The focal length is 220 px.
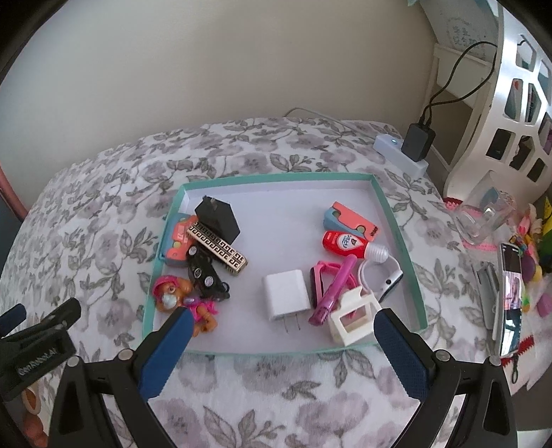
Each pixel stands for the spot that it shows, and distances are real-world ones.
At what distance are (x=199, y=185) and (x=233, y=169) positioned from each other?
0.078m

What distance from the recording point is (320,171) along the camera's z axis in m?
0.353

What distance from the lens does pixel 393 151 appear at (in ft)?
1.178

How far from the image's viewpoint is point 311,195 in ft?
1.027

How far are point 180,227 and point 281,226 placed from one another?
0.129m

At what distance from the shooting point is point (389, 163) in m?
0.370

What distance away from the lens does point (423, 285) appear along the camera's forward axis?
21.7 centimetres

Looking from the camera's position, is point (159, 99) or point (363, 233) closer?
point (363, 233)

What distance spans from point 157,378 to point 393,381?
0.708 feet

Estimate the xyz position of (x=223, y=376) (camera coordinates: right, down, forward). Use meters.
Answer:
(-0.054, 0.149, 0.172)

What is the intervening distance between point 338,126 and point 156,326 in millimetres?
513

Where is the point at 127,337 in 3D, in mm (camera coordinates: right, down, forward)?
(-186, 133, 193)

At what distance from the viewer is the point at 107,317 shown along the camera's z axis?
0.207 metres

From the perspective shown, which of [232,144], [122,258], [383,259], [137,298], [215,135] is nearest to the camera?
[383,259]

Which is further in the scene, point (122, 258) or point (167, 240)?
point (122, 258)

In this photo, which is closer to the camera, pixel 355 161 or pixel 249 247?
pixel 249 247

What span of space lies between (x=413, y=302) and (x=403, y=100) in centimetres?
53.0

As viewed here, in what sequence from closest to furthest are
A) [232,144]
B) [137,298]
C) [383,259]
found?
[383,259], [137,298], [232,144]

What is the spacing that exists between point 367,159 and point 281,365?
37.0 cm

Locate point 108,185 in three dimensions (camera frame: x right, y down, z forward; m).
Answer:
(-0.386, -0.099, 0.389)

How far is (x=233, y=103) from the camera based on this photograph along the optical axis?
494 millimetres

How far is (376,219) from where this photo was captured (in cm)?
28.3

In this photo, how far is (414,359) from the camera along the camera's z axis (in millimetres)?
56
